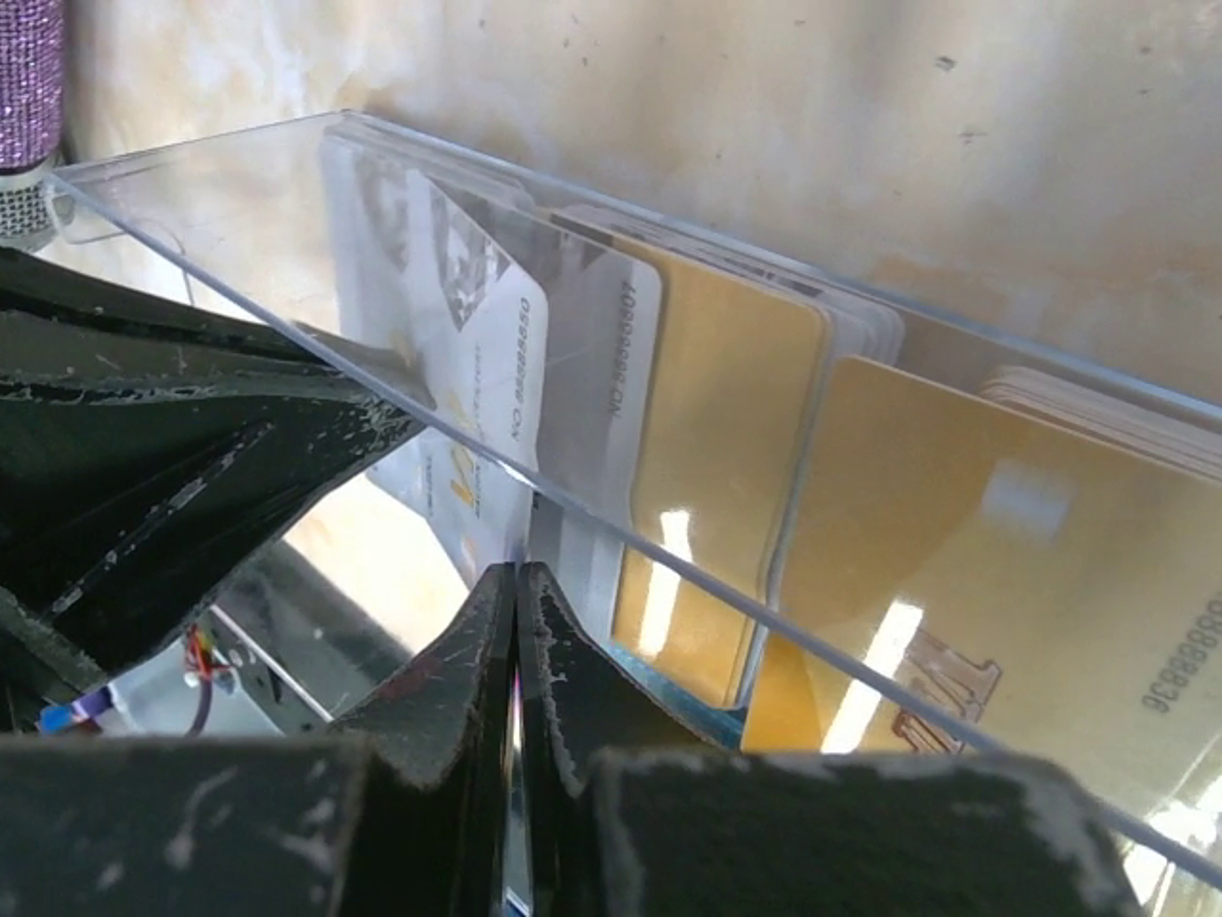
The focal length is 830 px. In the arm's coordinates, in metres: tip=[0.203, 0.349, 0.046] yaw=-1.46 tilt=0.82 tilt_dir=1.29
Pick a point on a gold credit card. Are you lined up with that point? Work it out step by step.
Gold credit card: pixel (1075, 591)
Going straight down, the gripper lands at: (582, 534)
Offset right in the image ≈ 0.076 m
Offset up in the image ≈ 0.035 m, ignoring height (the point only appears below the landing spot because of the viewpoint)
Image right, in the arm's axes = (cos(yaw), sin(yaw)) = (cos(-1.46), sin(-1.46)) = (0.111, -0.994)
Image up, in the arm's axes = (-sin(yaw), cos(yaw)) = (0.994, 0.111)
Move = offset right × image right + offset up × image up = 0.076 × (0.111, -0.994) + 0.035 × (0.994, 0.111) = (0.043, -0.072) m
Target = tip + move = (0.203, 0.349) + (0.043, -0.072) = (0.246, 0.277) m
Distance to move = √(0.043² + (-0.072)²) = 0.084 m
Lined up (within 0.02 m)? 0.084 ≥ 0.02, so no
